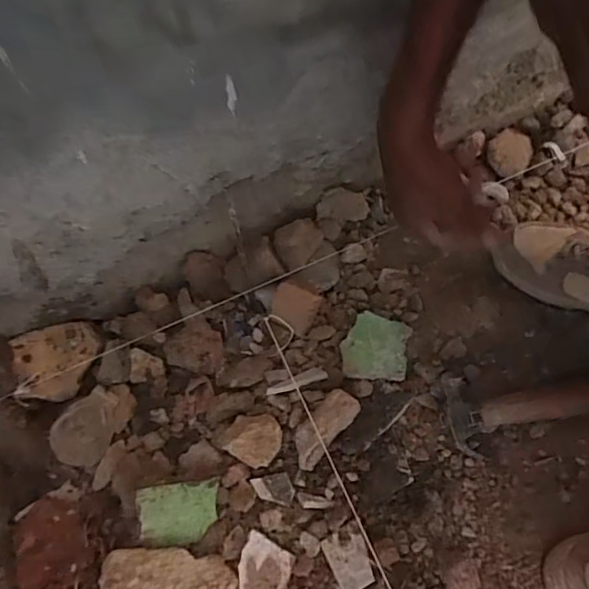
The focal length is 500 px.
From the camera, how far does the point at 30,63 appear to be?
1.135 ft

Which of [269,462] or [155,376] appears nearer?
[269,462]

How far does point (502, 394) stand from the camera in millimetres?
558

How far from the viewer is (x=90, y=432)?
585mm

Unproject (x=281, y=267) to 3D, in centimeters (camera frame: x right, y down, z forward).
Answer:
(-1.6, -3.6, 64.9)

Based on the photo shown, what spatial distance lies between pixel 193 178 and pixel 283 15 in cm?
18.3

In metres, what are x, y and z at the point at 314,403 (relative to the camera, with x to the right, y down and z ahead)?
(0.023, 0.128, 0.584)

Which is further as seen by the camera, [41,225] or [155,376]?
[155,376]

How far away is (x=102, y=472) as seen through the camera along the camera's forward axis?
563 millimetres

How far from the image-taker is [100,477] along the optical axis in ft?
1.848

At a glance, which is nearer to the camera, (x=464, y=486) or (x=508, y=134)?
(x=464, y=486)

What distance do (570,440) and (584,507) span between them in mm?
68

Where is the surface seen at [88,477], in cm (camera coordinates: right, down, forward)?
(-24.2, 21.5, 58.4)

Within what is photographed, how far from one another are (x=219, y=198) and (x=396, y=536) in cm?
41.4

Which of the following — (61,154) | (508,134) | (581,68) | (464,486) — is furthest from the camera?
(508,134)

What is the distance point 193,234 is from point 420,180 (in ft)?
1.006

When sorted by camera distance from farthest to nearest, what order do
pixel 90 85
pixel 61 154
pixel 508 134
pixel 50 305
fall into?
pixel 508 134 → pixel 50 305 → pixel 61 154 → pixel 90 85

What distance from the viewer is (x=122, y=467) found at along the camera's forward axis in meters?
0.530

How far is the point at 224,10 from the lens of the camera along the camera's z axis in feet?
1.273

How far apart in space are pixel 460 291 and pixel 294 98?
1.071 ft

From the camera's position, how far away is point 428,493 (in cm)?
53.7

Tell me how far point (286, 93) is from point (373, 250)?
0.261m

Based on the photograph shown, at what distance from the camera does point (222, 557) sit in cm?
51.7
